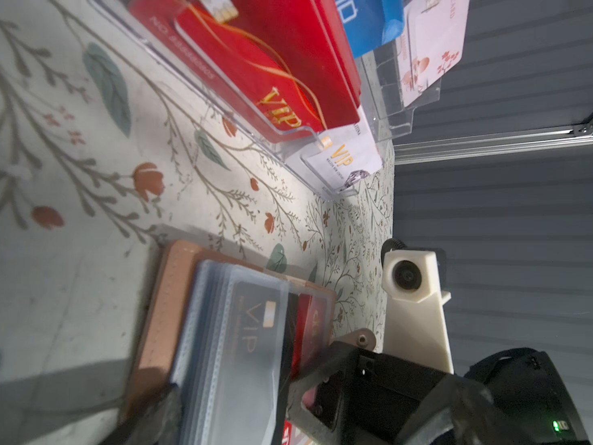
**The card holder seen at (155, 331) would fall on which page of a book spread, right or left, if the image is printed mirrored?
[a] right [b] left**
[a]

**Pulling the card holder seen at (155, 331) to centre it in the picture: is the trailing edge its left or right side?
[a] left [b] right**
[a]

